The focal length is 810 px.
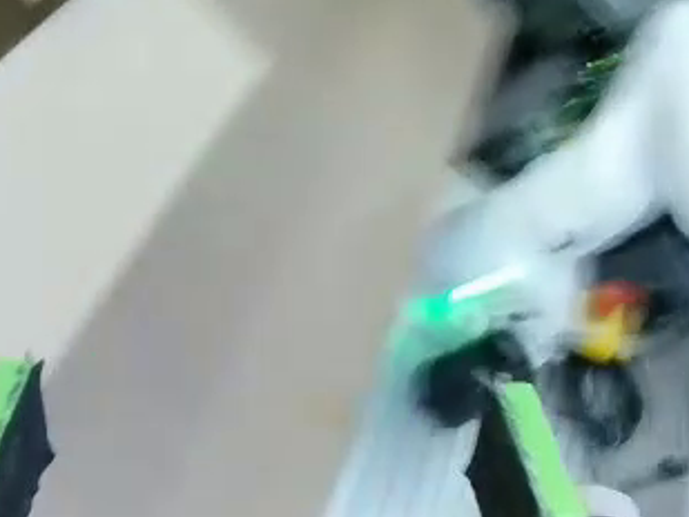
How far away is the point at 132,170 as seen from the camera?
1.397 feet

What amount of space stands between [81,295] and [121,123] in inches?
4.28

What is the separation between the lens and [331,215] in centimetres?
65.4

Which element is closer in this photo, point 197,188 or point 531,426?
point 531,426

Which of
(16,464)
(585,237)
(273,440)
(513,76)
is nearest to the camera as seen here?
(16,464)

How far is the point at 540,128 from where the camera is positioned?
7.110 ft

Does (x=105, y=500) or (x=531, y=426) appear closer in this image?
(x=531, y=426)

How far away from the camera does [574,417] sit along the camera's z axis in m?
0.970

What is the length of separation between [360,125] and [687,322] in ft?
2.066

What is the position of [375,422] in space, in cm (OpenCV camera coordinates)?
(3.3, 16.3, 79.8)

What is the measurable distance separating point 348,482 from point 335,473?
0.640 feet

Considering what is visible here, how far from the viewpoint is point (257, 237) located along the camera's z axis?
601mm

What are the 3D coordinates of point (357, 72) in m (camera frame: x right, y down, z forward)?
(0.015, -0.173, 0.745)

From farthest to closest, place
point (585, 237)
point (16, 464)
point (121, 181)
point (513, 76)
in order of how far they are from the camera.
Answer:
point (513, 76) > point (585, 237) > point (121, 181) > point (16, 464)

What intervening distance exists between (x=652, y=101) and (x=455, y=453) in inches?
16.13

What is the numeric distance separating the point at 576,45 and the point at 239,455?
1.659 metres

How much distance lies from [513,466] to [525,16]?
2.052 meters

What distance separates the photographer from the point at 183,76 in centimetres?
47.7

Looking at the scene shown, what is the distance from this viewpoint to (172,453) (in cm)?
49.1

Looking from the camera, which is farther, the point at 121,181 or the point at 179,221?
the point at 179,221

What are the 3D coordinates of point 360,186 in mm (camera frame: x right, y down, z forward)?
(14, -61, 690)

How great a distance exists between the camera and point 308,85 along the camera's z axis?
2.295 feet

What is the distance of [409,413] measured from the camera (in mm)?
829
